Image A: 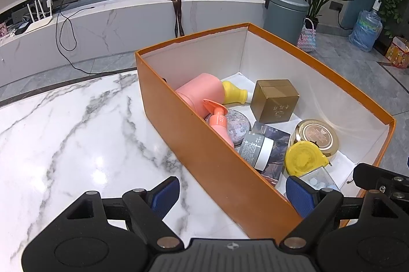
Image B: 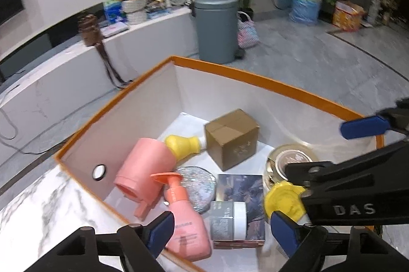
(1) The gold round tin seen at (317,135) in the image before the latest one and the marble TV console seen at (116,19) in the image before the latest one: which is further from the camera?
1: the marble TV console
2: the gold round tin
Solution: 1: the marble TV console
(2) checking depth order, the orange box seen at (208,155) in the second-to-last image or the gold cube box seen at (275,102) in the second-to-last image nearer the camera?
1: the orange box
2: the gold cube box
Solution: 1: the orange box
